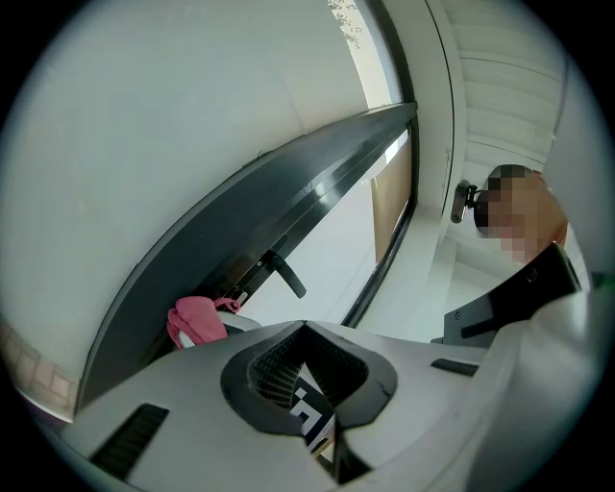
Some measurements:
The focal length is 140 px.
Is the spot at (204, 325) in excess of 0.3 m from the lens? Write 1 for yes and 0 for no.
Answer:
0
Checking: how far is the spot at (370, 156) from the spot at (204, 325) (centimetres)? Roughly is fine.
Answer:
roughly 54 cm
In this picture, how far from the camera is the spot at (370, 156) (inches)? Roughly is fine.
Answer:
roughly 15 in
